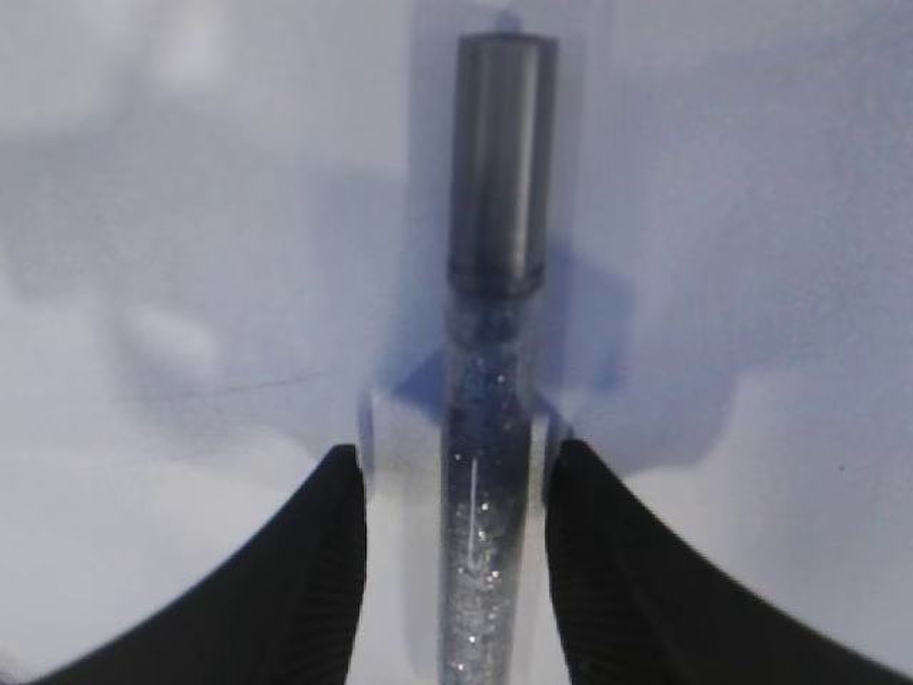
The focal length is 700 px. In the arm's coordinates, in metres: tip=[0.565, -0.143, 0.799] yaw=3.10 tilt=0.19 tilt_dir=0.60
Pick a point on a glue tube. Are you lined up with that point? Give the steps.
Glue tube: pixel (494, 428)
Going straight down, the gripper lands at: (453, 463)
Offset right in the image ≈ 0.006 m
Offset up in the image ≈ 0.012 m
Image right, in the arm's axes = (cos(yaw), sin(yaw)) = (cos(3.10), sin(3.10)) = (-0.999, 0.042)
Image up, in the arm's axes = (-sin(yaw), cos(yaw)) = (-0.042, -0.999)
Move = offset right · image right + offset up · image up = 0.006 · (-0.999, 0.042) + 0.012 · (-0.042, -0.999) = (-0.006, -0.012) m
New position = tip + move = (0.565, -0.143) + (-0.006, -0.012) = (0.559, -0.155) m
Distance to move = √((-0.006)² + (-0.012)²) = 0.013 m
Lined up (within 0.02 m)? 0.013 < 0.02, so yes
